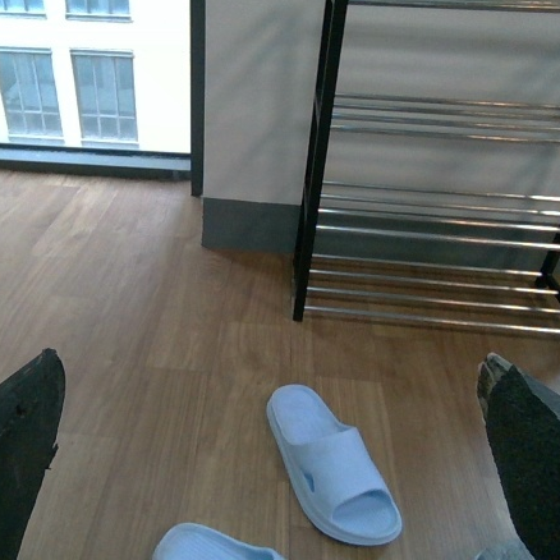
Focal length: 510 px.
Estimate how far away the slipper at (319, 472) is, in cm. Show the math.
Actual size: about 10.4 cm
Opposite edges: (291, 486), (367, 449)
Apparent size = sqrt((367 - 291)^2 + (486 - 449)^2) = 85 px
Depth = focal length * actual size / apparent size = 510 * 10.4 / 85 = 62.4 cm
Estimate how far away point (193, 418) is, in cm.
70.5
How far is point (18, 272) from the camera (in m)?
1.003
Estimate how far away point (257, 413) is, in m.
0.715
